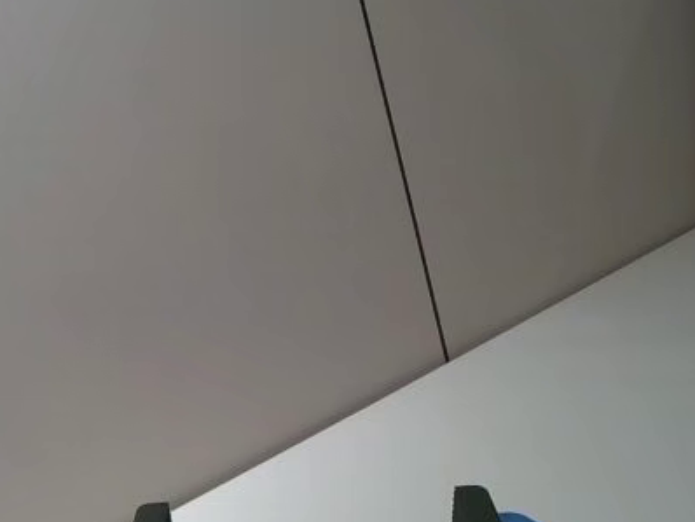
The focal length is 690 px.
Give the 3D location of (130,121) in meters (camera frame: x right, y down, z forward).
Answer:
(-0.157, -0.101, 0.488)

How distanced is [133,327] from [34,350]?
7.3cm

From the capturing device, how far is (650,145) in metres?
0.78

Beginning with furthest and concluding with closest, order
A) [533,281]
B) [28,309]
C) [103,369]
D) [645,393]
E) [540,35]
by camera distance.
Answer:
[533,281], [540,35], [645,393], [103,369], [28,309]

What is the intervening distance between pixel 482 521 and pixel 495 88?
21.59 inches

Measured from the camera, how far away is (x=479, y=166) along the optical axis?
0.66 meters

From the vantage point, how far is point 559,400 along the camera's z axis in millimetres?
565

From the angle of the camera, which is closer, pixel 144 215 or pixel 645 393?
pixel 144 215

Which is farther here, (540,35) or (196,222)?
(540,35)

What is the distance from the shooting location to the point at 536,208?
2.321 feet

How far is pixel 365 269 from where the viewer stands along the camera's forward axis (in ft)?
2.00

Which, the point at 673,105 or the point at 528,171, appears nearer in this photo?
the point at 528,171

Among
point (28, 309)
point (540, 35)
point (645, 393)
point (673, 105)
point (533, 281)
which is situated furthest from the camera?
point (673, 105)

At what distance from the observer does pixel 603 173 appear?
747 mm

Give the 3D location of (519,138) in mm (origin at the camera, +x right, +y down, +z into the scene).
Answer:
(162, -116, 681)

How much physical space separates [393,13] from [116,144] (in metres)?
0.26

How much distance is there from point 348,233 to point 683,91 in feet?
1.43

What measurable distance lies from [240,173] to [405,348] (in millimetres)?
230

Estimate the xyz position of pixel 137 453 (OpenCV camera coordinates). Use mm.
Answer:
(-164, 150, 519)

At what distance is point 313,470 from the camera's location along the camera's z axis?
0.55m

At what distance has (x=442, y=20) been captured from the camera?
618mm

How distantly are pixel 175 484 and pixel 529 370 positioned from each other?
1.048 feet

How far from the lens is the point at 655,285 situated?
72.2 centimetres
